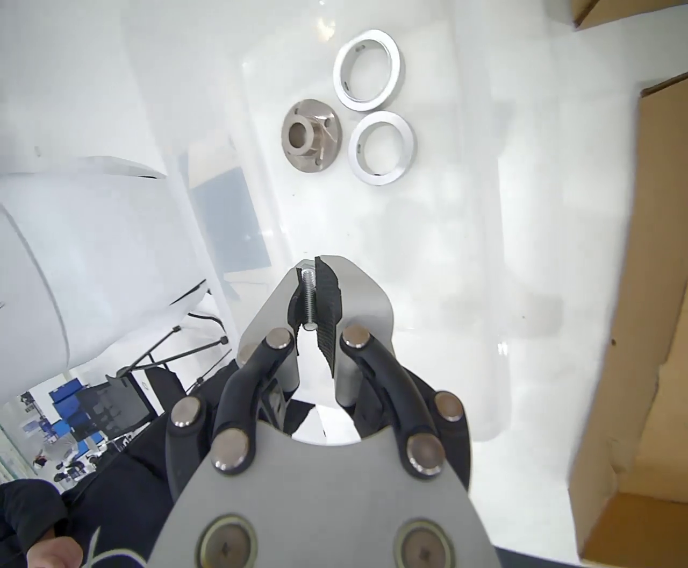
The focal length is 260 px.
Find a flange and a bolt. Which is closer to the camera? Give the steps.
Flange: at (311, 134), depth ≈ 19.3 cm
Bolt: at (308, 302), depth ≈ 12.4 cm
Compare the depths: 12.4 < 19.3
Closer: bolt
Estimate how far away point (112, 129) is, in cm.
143.1
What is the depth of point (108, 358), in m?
2.756
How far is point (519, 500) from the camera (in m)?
0.250
